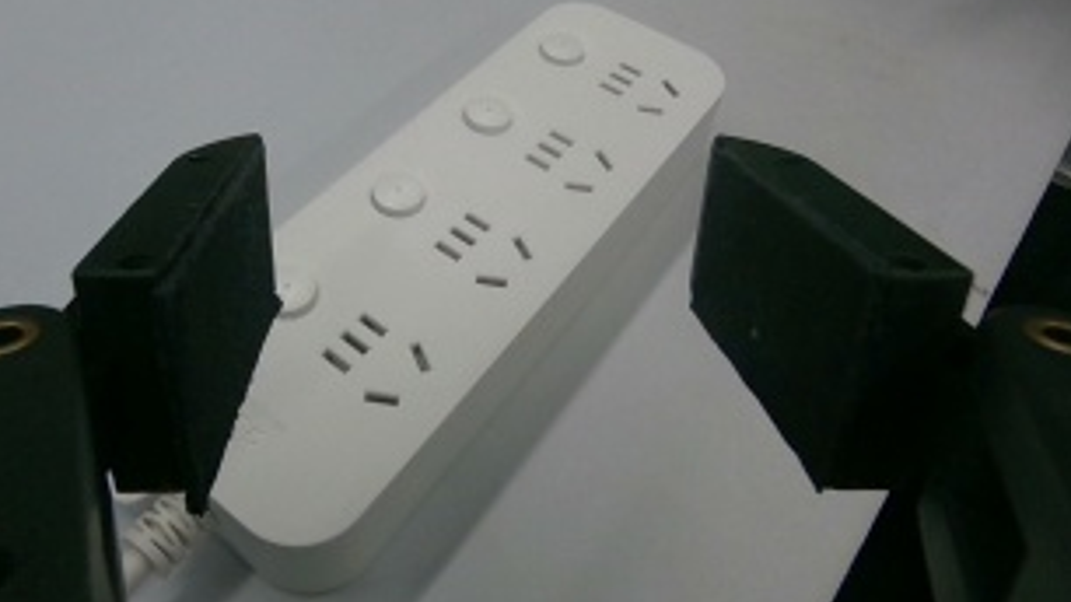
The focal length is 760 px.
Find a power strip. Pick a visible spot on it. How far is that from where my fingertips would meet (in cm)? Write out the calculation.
Where the fingertips would meet: at (502, 238), depth: about 11.2 cm
Power strip: at (446, 253), depth: about 19.7 cm
Forward = object depth - fingertip depth = 19.7 - 11.2 = 8.5 cm
Right of the fingertips: about -0.7 cm
Down from the fingertips: about 0.6 cm
Total distance = sqrt(forward^2 + right^2 + down^2) = sqrt(8.5^2 + (-0.7)^2 + 0.6^2) = 8.5 cm
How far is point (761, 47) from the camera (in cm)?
30.9
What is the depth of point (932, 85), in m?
0.30
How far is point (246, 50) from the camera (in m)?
0.30
